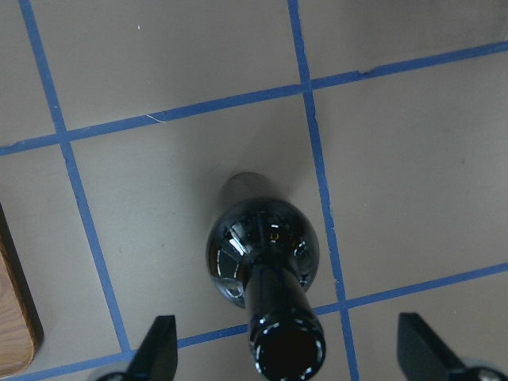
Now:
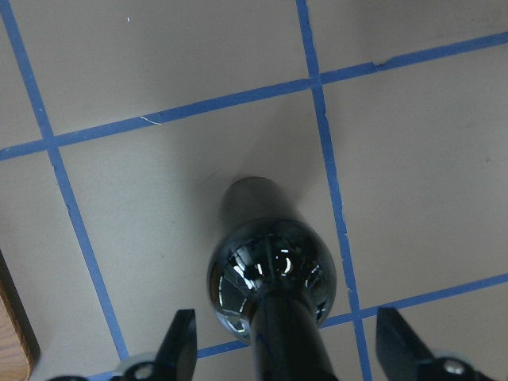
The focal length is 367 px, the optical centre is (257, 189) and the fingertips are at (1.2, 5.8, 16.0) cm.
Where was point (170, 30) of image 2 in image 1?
[175, 37]
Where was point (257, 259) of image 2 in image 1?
[250, 232]
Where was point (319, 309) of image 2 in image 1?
[302, 280]
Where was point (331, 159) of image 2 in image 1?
[320, 158]
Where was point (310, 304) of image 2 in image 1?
[296, 270]
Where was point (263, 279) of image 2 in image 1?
[254, 244]
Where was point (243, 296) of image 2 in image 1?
[236, 262]
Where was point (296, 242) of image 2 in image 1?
[285, 219]
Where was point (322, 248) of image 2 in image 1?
[309, 227]
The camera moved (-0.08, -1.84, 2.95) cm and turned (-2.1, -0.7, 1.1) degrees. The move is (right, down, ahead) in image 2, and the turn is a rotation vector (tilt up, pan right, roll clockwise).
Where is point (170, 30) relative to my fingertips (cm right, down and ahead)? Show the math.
Same point in image 1: (175, 37)
Lens distortion: small
Corrected for the turn = (175, 37) rotated by (2.1, 0.7, -1.1) degrees = (175, 23)
Shift in y = 23 - 30 = -7 px, too small to triangulate
Depth ~ 31.0 cm
Right of the camera = (x - centre x) * depth / focal length = (170 - 257) * 31.0 / 367 = -7.3 cm
Down from the camera = (y - centre y) * depth / focal length = (30 - 189) * 31.0 / 367 = -13.4 cm
From the fingertips = (right, down, depth) - fingertips = (-7.3, -13.4, 31.0) - (1.2, 5.8, 16.0) = (-8.5, -19.2, 15.0) cm
Between the fingers? no
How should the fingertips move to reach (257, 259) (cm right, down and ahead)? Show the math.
Same point in image 1: (250, 232)
Lens distortion: small
Corrected for the turn = (250, 232) rotated by (2.1, 0.7, -1.1) degrees = (255, 218)
Shift in y = 218 - 259 = -41 px
Pixels from centre = 218 - 189 = 29 px
Depth = (focal length * move down - pixels from centre * move ahead) / shift = (367 * (-1.84) - 29 * 2.95) / (-41) = (-675.28 - 85.55) / (-41) = -760.83 / (-41) = 18.6 cm
Right of the camera = (x - centre x) * depth / focal length = (257 - 257) * 18.6 / 367 = 0.0 cm
Down from the camera = (y - centre y) * depth / focal length = (259 - 189) * 18.6 / 367 = 3.5 cm
From the fingertips = (right, down, depth) - fingertips = (0.0, 3.5, 18.6) - (1.2, 5.8, 16.0) = (-1.2, -2.3, 2.6) cm
Between the fingers? no
